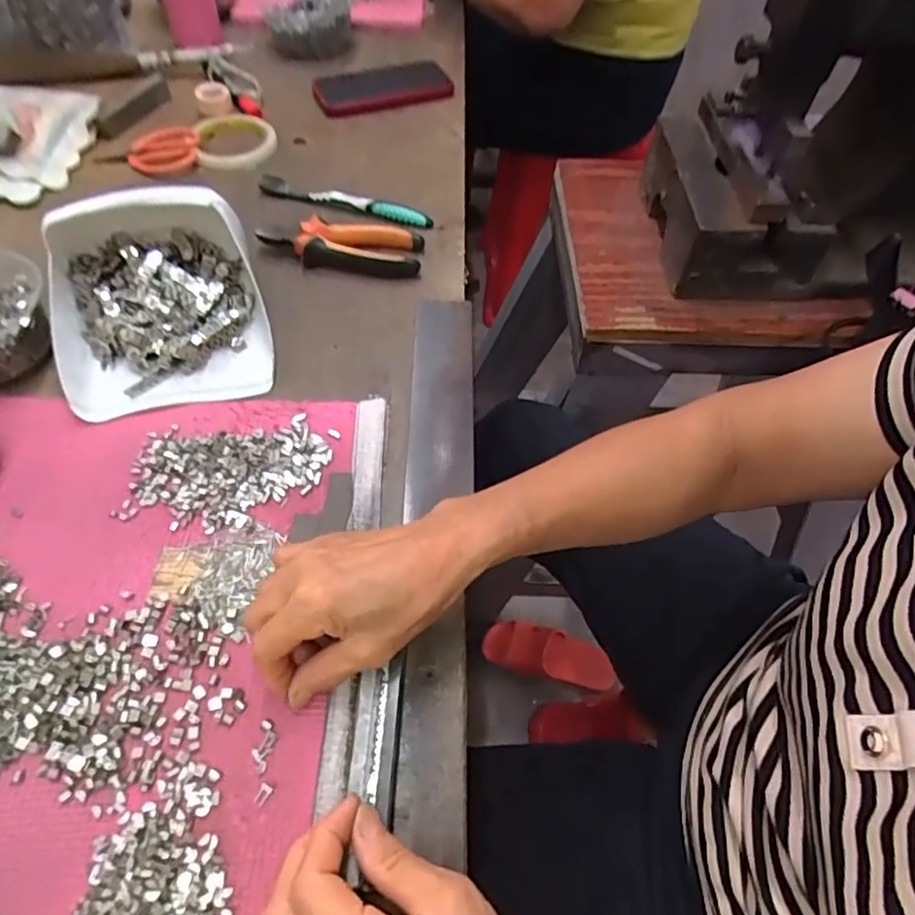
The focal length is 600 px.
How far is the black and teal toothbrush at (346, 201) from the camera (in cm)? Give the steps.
Edges: (258, 183), (434, 221)
True size parallel to the image plane ≈ 18.2 cm
Size in the image = √((434 - 258)² + (221 - 183)²) = 180 px
Depth = focal length · true size / size in the image = 600 · 18.2 / 180 = 60.7 cm
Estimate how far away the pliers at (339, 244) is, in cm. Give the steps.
Edges: (255, 234), (417, 257)
True size parallel to the image plane ≈ 15.4 cm
Size in the image = √((417 - 255)² + (257 - 234)²) = 164 px
Depth = focal length · true size / size in the image = 600 · 15.4 / 164 = 56.3 cm
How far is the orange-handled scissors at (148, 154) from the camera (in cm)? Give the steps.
Edges: (96, 159), (200, 138)
True size parallel to the image plane ≈ 11.5 cm
Size in the image = √((200 - 96)² + (159 - 138)²) = 106 px
Depth = focal length · true size / size in the image = 600 · 11.5 / 106 = 65.1 cm
